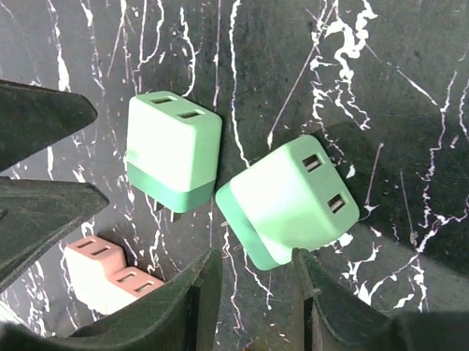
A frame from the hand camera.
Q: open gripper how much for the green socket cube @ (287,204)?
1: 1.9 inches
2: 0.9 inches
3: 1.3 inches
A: 1
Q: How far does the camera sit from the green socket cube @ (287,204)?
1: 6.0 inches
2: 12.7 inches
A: 1
